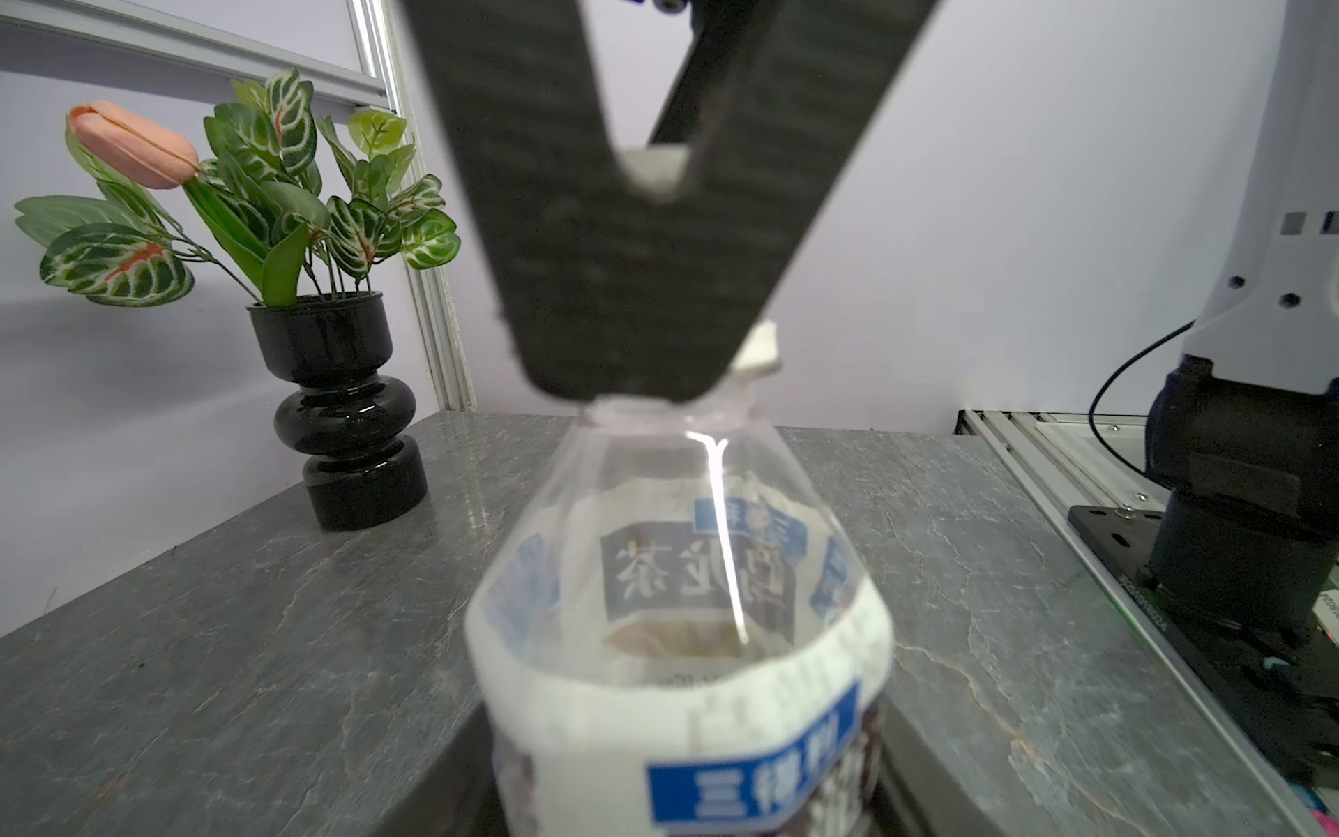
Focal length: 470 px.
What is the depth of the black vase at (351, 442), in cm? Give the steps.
Physical size ~ 17.9 cm
Edges: (319, 298), (370, 526)
Size in pixels = sqrt((370 - 319)**2 + (526 - 298)**2) = 234 px
Depth = focal length * physical size / size in pixels = 470 * 17.9 / 234 = 36.0 cm
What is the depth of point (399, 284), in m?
0.636
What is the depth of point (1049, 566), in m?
0.317
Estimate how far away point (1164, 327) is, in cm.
51.2
